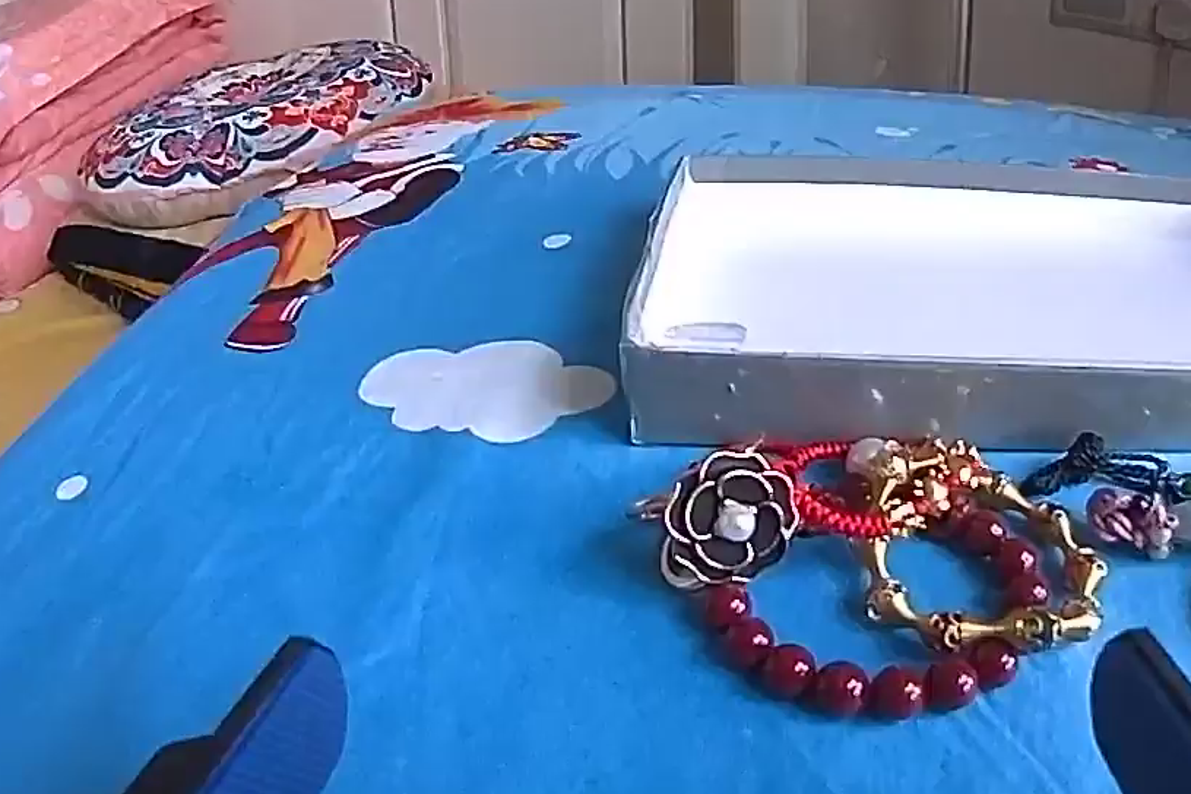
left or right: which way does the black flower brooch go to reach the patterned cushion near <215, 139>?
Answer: left
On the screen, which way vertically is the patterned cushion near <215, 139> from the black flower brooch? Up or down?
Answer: up
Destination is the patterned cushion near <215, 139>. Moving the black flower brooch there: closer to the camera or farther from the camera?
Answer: farther
